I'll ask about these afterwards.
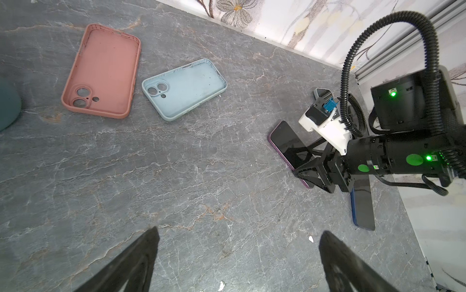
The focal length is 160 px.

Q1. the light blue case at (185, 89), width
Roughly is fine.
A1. Looks like 8 cm.

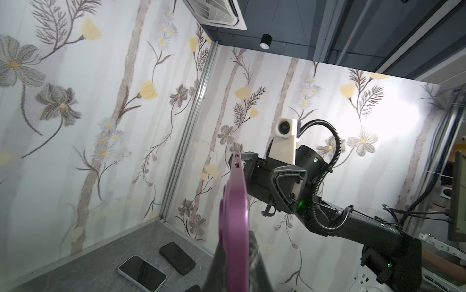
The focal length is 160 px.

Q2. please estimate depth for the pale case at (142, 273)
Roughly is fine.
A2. I'd say 55 cm.

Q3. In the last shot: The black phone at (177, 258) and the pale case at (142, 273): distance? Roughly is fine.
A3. Approximately 13 cm.

